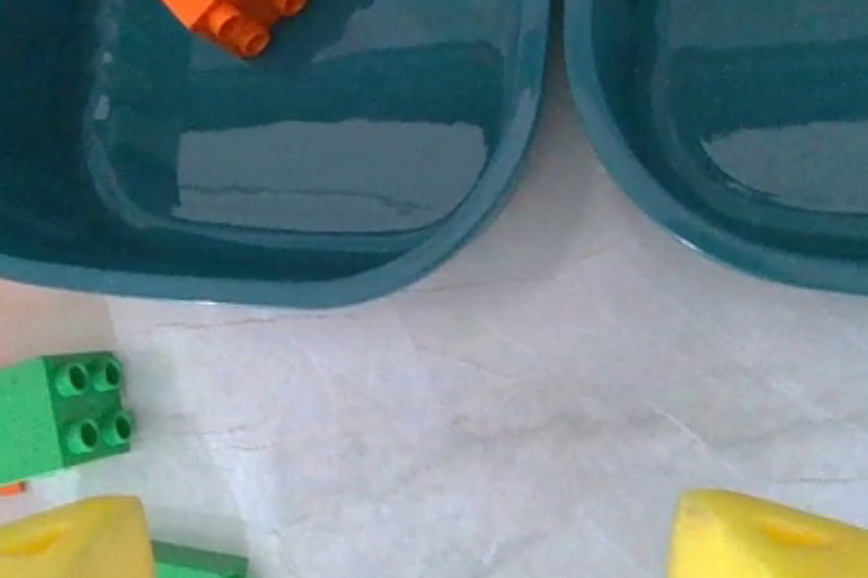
Q: fingertips to the teal tub at (340, 153), forward component along the gripper's axis only (meters)? Return JSON.
A: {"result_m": 0.163}
Q: Which side would I find the teal tub at (340, 153) on relative to my fingers, left or right? Return JSON.
A: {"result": "left"}
